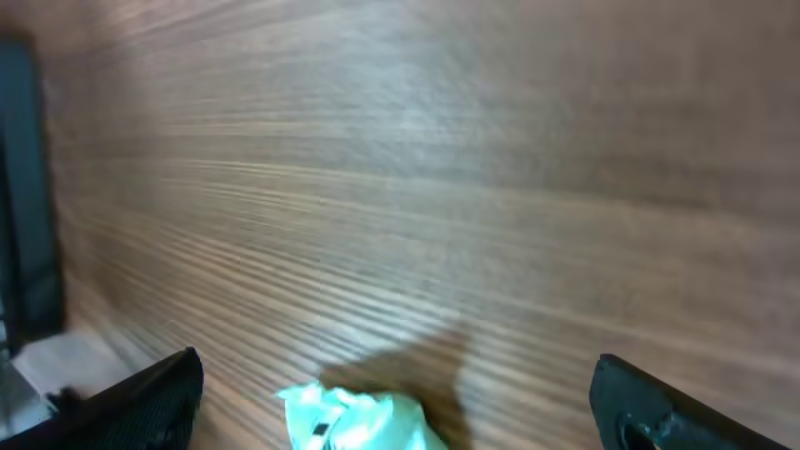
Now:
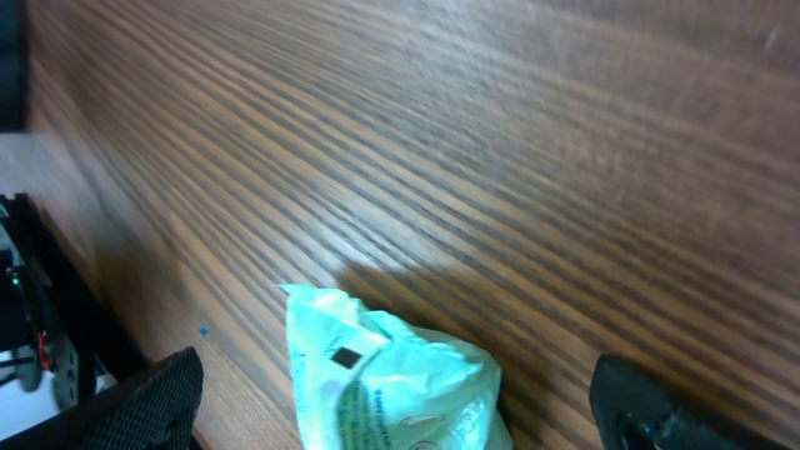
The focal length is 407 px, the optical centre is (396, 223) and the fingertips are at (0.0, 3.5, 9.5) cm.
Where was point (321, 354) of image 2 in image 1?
[308, 433]
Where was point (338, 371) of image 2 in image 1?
[316, 440]
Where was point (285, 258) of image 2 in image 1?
[279, 373]
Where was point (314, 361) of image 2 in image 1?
[304, 440]
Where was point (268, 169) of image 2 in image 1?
[253, 311]
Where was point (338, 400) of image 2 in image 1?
out of view
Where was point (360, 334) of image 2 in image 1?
[330, 411]
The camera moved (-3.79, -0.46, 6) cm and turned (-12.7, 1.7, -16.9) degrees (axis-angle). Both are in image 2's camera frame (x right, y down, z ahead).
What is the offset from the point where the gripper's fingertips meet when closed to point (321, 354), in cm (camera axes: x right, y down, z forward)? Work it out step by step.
In image 1: (308, 433)
Lens distortion: small
Without the rotation = (308, 433) rotated by (12.7, -1.7, 16.9) degrees = (262, 298)
Shift in x = 262 - 321 = -59 px
Pixels from centre = 262 - 396 = -134 px
Depth = (focal length × move right - pixels from centre × move ahead) / shift = (407 × (-3.79) - (-134) × 6) / (-59) = (-1542.53 - (-804)) / (-59) = -738.53 / (-59) = 12.5 cm
Right of the camera = (x - centre x) × depth / focal length = (321 - 396) × 12.5 / 407 = -2.3 cm
Down from the camera = (y - centre y) × depth / focal length = (354 - 223) × 12.5 / 407 = 4.0 cm
From the fingertips = (right, down, depth) - fingertips = (-2.3, 4.0, 12.5) - (0.0, 3.5, 9.5) = (-2.3, 0.5, 3.0) cm
Between the fingers? no
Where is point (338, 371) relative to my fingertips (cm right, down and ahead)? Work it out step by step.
In image 1: (316, 440)
Lens distortion: small
Without the rotation = (316, 440) rotated by (12.7, -1.7, 16.9) degrees = (267, 306)
Shift in x = 267 - 338 = -71 px
Pixels from centre = 267 - 396 = -129 px
Depth = (focal length × move right - pixels from centre × move ahead) / shift = (407 × (-3.79) - (-129) × 6) / (-71) = (-1542.53 - (-774)) / (-71) = -768.53 / (-71) = 10.8 cm
Right of the camera = (x - centre x) × depth / focal length = (338 - 396) × 10.8 / 407 = -1.5 cm
Down from the camera = (y - centre y) × depth / focal length = (371 - 223) × 10.8 / 407 = 3.9 cm
From the fingertips = (right, down, depth) - fingertips = (-1.5, 3.9, 10.8) - (0.0, 3.5, 9.5) = (-1.5, 0.4, 1.3) cm
Between the fingers? maybe
